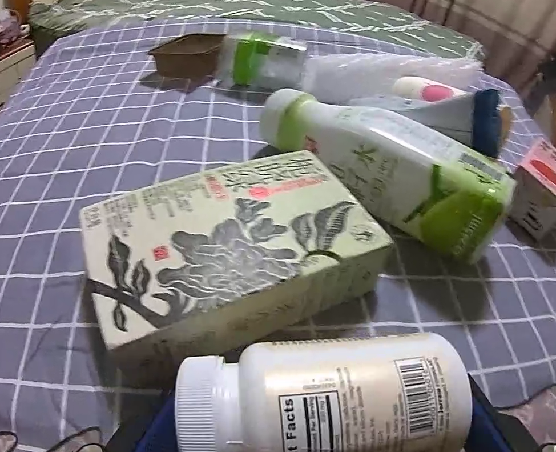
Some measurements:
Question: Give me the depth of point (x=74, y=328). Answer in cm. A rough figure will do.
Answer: 13 centimeters

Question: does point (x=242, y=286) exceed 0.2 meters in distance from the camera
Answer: no

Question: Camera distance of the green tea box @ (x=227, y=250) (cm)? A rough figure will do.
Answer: 13 centimeters

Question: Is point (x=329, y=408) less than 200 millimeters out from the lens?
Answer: yes

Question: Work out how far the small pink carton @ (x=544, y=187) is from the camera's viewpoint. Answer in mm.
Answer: 190 millimeters

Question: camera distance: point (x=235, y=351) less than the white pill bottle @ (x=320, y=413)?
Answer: no

